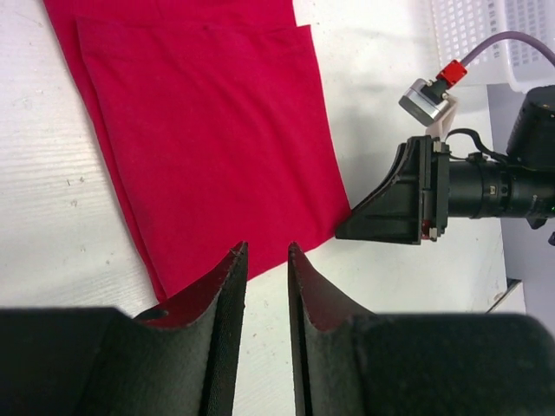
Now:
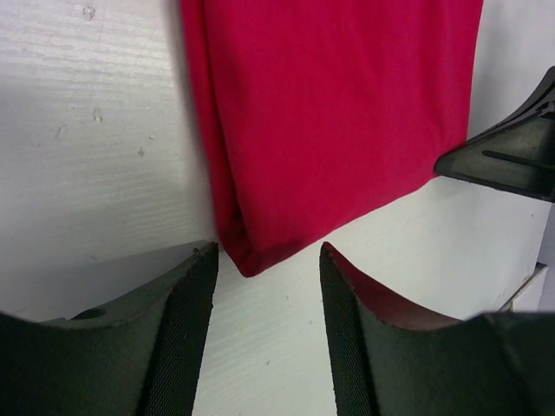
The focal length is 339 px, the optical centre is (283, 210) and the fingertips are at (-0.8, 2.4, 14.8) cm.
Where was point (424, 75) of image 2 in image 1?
[292, 176]
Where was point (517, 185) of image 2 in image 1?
[397, 236]
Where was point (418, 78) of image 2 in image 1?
[288, 179]
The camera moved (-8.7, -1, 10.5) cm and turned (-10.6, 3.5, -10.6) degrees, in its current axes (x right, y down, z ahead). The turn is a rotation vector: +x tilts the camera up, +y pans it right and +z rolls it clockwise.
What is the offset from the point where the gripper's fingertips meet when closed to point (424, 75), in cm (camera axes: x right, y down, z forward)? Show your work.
Match in image 1: (292, 176)
Lens distortion: small
Without the rotation = (292, 176) rotated by (10.6, -3.5, 10.6) degrees = (284, 111)
Disparity in x = 284 − 424 = -140 px
Pixels from centre = 284 − 283 = 1 px
Depth = (focal length × move right − pixels from centre × move ahead) ÷ disparity = (339 × (-8.7) − 1 × 10.5) ÷ (-140) = (-2949.3 − 10.5) ÷ (-140) = -2959.8 ÷ (-140) = 21.1 cm
Right of the camera ≈ 8.9 cm
Down from the camera ≈ -8.5 cm
From the fingertips = (right, down, depth) − fingertips = (8.9, -8.5, 21.1) − (-0.8, 2.4, 14.8) = (9.7, -10.9, 6.3) cm
If I closed now, would that point be between the fingertips? no
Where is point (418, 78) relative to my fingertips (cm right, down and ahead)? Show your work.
Match in image 1: (288, 179)
Lens distortion: small
Without the rotation = (288, 179) rotated by (10.6, -3.5, 10.6) degrees = (279, 114)
Disparity in x = 279 − 418 = -139 px
Pixels from centre = 279 − 283 = -4 px
Depth = (focal length × move right − pixels from centre × move ahead) ÷ disparity = (339 × (-8.7) − (-4) × 10.5) ÷ (-139) = (-2949.3 − (-42)) ÷ (-139) = -2907.3 ÷ (-139) = 20.9 cm
Right of the camera = (x − centre x) × depth ÷ focal length = (418 − 283) × 20.9 ÷ 339 = 8.3 cm
Down from the camera = (y − centre y) × depth ÷ focal length = (78 − 210) × 20.9 ÷ 339 = -8.1 cm
From the fingertips = (right, down, depth) − fingertips = (8.3, -8.1, 20.9) − (-0.8, 2.4, 14.8) = (9.1, -10.5, 6.1) cm
If I closed now, would that point be between the fingertips? no
